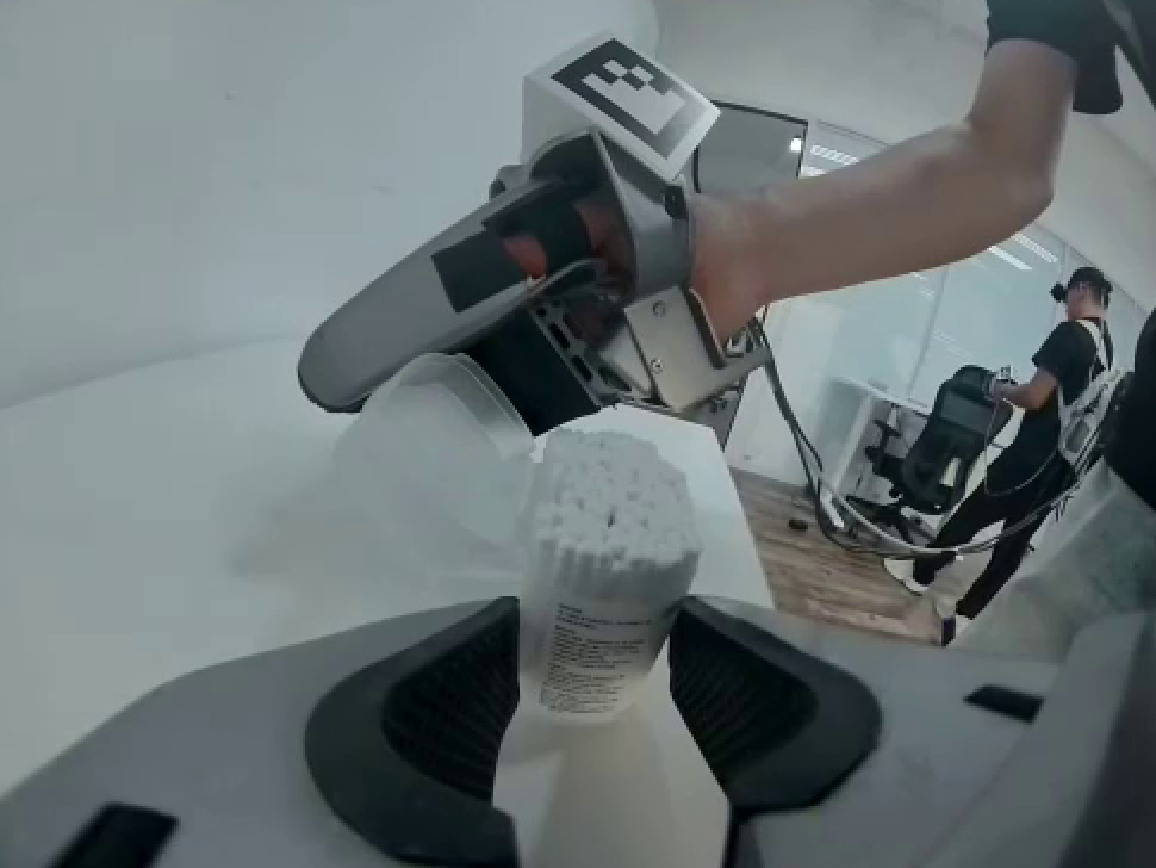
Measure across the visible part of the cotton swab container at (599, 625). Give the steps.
True size ≈ 4.8 cm
Edge pixels: (523, 571), (693, 577)
Size in the image = √((693 − 523)² + (577 − 571)²) = 170 px
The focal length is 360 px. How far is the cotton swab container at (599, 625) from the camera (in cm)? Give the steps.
Depth = focal length × true size / size in the image = 360 × 4.8 / 170 = 10.2 cm
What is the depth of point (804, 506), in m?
2.056
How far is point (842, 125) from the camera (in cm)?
171.7
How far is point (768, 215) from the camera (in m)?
0.142
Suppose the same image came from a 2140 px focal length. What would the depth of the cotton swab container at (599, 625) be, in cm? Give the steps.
Depth = focal length × true size / size in the image = 2140 × 4.8 / 170 = 60.4 cm
